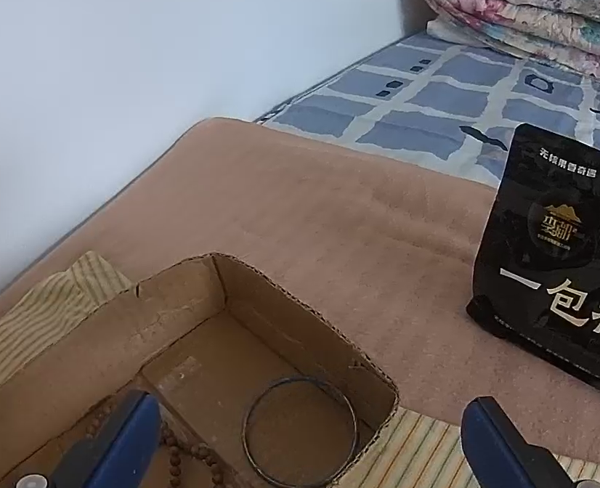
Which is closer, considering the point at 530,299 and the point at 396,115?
the point at 530,299

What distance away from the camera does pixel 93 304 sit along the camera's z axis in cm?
35.1

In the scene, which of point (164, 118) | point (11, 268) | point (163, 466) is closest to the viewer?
point (163, 466)

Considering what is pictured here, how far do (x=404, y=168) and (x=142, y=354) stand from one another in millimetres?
327

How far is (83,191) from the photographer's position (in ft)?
1.495

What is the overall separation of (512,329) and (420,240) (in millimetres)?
124

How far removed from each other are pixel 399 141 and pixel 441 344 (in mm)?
322

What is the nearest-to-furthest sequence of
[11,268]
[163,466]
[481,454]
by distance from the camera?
[481,454]
[163,466]
[11,268]

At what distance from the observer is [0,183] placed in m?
0.365

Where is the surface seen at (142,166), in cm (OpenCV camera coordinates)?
(-19.1, -9.6, 51.7)

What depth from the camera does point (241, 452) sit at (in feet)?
0.809

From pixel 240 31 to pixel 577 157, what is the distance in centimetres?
48.4

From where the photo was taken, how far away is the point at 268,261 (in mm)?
384

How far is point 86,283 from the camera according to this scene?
366 mm

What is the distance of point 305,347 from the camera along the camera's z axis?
275 mm

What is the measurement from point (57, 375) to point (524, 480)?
270mm

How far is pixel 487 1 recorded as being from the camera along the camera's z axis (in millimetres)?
803

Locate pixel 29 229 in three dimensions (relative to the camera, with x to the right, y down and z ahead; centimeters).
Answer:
(-28.4, -2.0, 41.0)

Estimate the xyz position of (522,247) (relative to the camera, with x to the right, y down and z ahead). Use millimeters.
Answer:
(146, 1, 269)

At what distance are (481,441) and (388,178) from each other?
38.7cm

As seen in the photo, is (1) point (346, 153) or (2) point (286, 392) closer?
(2) point (286, 392)

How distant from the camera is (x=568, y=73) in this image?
0.780m

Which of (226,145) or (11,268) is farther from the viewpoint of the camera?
(226,145)
